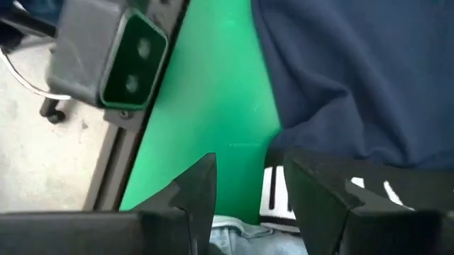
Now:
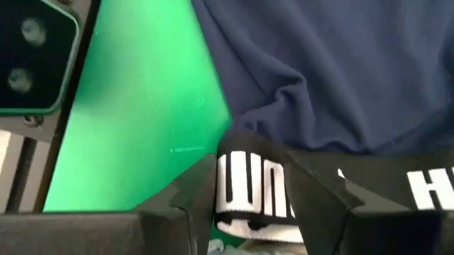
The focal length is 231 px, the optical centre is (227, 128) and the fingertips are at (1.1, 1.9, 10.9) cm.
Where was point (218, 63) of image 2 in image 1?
[273, 78]
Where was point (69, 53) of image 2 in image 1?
[159, 63]
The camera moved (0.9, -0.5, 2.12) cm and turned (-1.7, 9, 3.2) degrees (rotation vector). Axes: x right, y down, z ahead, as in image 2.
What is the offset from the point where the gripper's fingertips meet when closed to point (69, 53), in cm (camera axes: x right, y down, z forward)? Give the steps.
Match in image 1: (159, 63)
Lens distortion: small
With the camera's turn undone = (159, 63) rotated by (1.7, -9, -3.2) degrees = (112, 56)
Shift in x = 112 - 69 = 43 px
Pixels from centre = 112 - 227 = -115 px
Depth = (focal length * move right - pixels from centre * move ahead) / shift = (231 * 0.9 - (-115) * 2.12) / 43 = (207.9 - (-243.8)) / 43 = 451.7 / 43 = 10.5 cm
Right of the camera = (x - centre x) * depth / focal length = (69 - 227) * 10.5 / 231 = -7.2 cm
Down from the camera = (y - centre y) * depth / focal length = (53 - 128) * 10.5 / 231 = -3.4 cm
From the fingertips = (right, down, depth) - fingertips = (-7.2, -3.4, 10.5) - (1.1, 1.9, 10.9) = (-8.3, -5.3, -0.4) cm
Between the fingers? no
